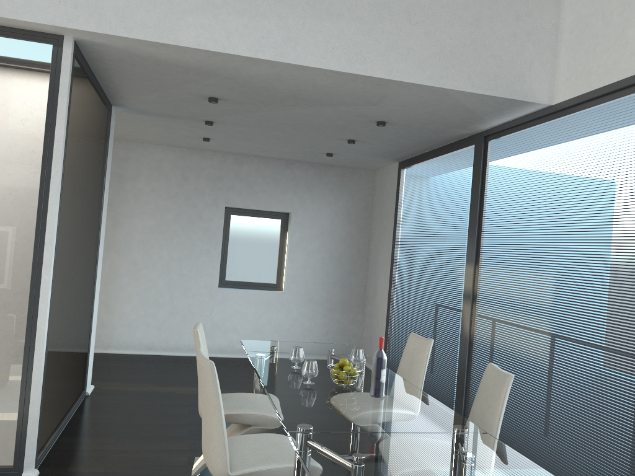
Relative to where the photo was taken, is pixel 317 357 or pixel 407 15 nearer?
pixel 407 15

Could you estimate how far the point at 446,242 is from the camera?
5.46 m

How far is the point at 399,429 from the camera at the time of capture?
2480mm

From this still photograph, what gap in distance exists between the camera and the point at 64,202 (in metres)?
3.59

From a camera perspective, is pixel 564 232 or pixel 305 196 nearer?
pixel 564 232

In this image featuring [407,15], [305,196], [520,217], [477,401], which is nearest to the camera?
[477,401]

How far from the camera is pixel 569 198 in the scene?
376 cm

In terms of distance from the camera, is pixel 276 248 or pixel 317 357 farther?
pixel 276 248

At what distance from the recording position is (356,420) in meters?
2.56

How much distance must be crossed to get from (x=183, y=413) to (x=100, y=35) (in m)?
3.12

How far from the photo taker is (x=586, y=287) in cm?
352

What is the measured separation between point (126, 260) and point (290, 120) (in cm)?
320

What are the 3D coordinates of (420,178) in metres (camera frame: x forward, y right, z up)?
(6.25, 1.17, 0.67)

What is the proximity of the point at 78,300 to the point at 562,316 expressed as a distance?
3590mm

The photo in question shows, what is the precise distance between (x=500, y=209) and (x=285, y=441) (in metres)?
2.70

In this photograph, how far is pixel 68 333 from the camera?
4.07m

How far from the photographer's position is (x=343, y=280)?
768 cm

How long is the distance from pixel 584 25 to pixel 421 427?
9.58 ft

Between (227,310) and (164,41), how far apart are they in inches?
177

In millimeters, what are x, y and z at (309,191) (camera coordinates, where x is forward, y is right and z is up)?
(7566, -115, 636)

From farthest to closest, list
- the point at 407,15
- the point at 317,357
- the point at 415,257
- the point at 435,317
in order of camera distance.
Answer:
1. the point at 415,257
2. the point at 435,317
3. the point at 317,357
4. the point at 407,15

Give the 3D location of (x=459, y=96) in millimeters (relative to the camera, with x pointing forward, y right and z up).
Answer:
(3959, 1025, 1020)

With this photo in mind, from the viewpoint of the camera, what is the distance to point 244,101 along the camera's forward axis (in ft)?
15.0
